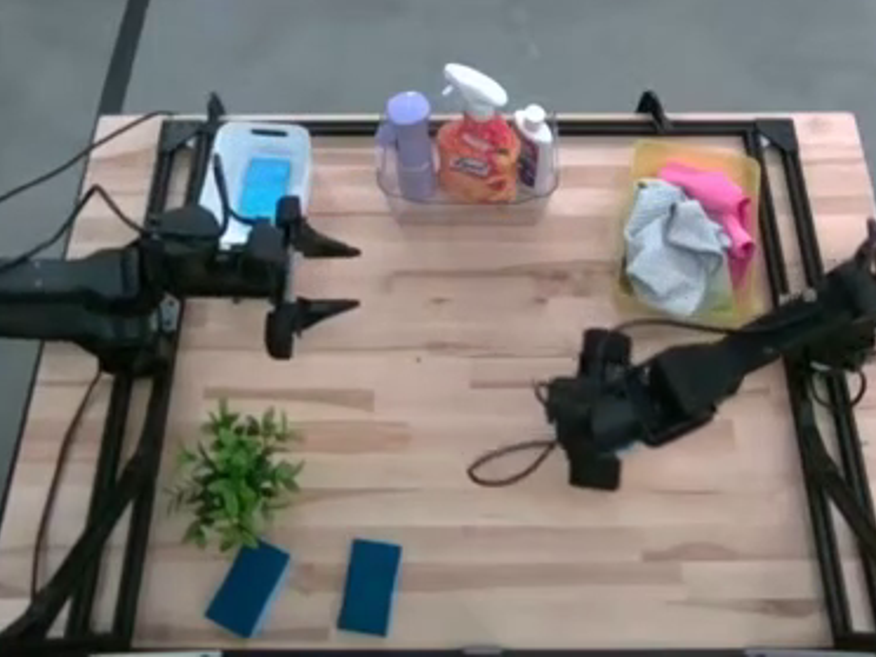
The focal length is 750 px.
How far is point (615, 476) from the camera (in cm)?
86.6
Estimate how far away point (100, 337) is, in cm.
88.5
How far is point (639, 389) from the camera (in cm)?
76.1
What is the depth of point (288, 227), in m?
0.891
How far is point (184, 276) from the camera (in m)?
0.796
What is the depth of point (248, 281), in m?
0.824
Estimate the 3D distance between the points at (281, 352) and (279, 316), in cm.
4.0
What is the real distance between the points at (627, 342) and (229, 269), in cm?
47.5
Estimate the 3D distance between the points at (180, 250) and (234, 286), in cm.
9.3
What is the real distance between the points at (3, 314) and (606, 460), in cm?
69.6
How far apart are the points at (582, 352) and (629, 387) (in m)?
0.148
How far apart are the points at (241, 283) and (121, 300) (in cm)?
12.5
